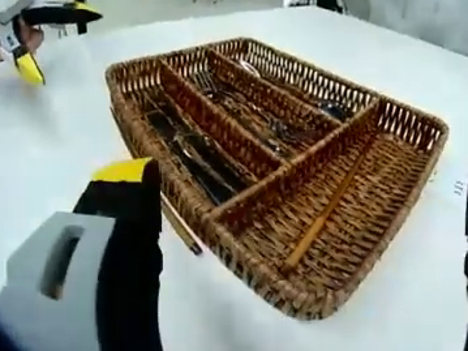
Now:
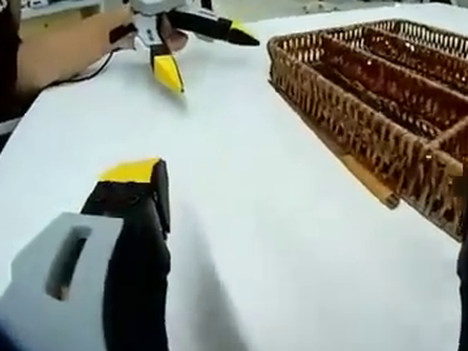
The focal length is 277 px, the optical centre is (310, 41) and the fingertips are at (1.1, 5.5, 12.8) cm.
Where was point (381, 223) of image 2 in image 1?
[187, 267]
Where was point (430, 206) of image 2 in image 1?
[224, 259]
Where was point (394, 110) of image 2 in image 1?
[213, 150]
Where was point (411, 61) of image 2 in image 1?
[247, 91]
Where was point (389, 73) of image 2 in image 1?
[209, 114]
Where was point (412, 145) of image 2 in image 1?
[194, 211]
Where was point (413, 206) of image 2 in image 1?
[215, 255]
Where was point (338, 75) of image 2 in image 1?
[173, 103]
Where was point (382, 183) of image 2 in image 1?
[189, 228]
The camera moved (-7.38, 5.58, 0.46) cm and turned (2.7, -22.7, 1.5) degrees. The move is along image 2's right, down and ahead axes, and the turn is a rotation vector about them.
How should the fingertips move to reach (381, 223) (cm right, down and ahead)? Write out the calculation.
Match in image 1: (187, 267)
Lens distortion: too large to triangulate
Depth by eye: about 15.0 cm
Right of the camera: about 4.7 cm
Down from the camera: about 12.1 cm
Offset = (right, down, depth) - fingertips = (4.7, 12.1, 15.0) - (1.1, 5.5, 12.8) = (3.6, 6.6, 2.2) cm
Would closing now pinch that exact spot? no
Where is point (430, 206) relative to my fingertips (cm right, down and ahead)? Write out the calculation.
Match in image 1: (224, 259)
Lens distortion: too large to triangulate
Depth by eye: about 14.0 cm
Right of the camera: about 7.6 cm
Down from the camera: about 10.4 cm
Offset = (right, down, depth) - fingertips = (7.6, 10.4, 14.0) - (1.1, 5.5, 12.8) = (6.5, 4.9, 1.2) cm
Would closing now pinch that exact spot? no
